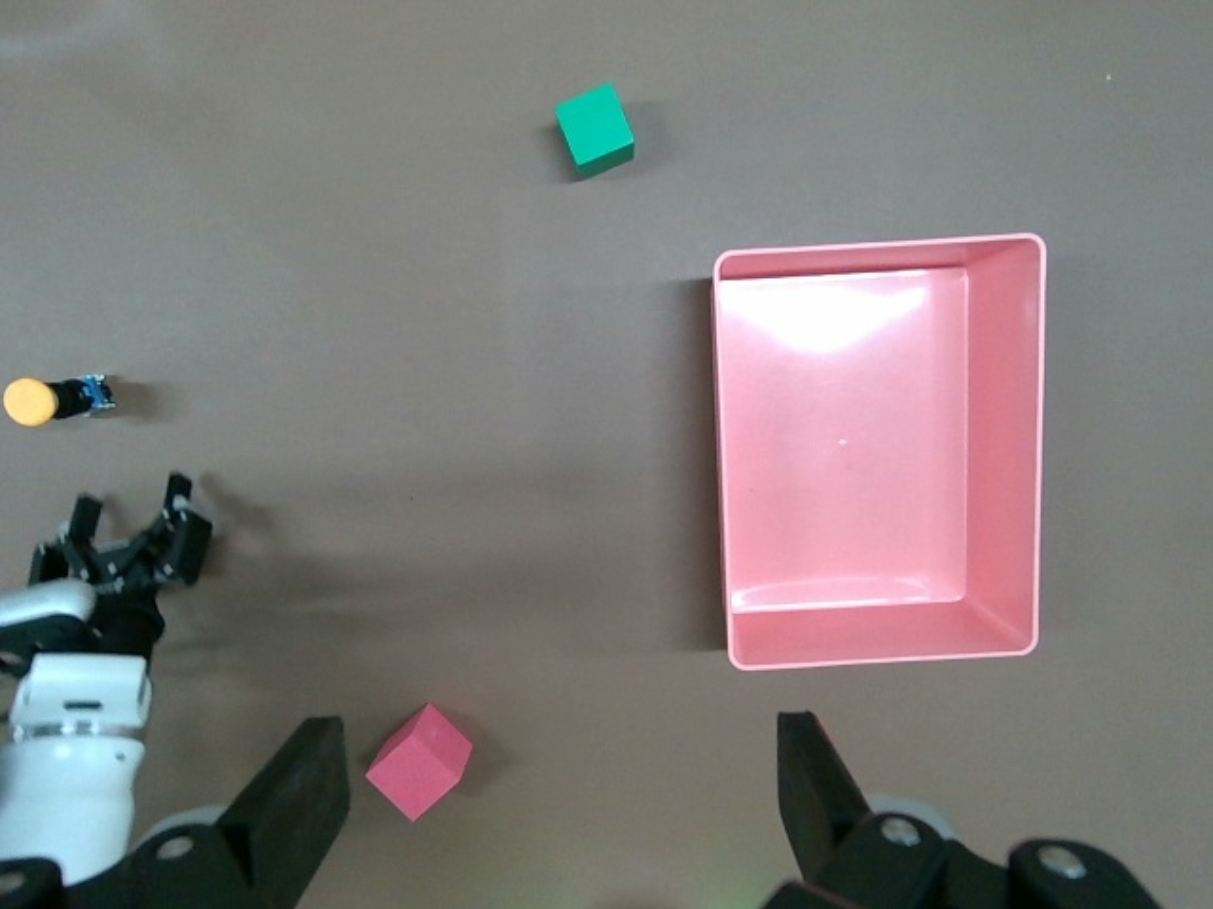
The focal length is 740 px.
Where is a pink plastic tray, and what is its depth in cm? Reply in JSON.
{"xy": [876, 451], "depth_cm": 64.9}
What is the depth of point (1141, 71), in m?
0.600
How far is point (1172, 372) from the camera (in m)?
0.635
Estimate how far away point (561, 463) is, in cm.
65.6
